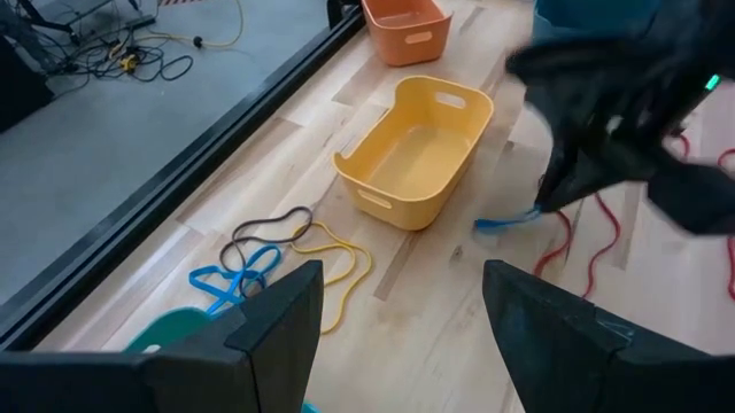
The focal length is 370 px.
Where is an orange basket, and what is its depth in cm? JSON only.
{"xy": [404, 51], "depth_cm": 47.5}
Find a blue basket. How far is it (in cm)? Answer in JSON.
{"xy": [567, 18], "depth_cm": 49.7}
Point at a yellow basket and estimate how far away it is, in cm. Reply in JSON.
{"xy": [402, 171], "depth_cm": 38.1}
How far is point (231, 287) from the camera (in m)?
0.311
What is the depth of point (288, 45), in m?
2.220
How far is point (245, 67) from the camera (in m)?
2.116
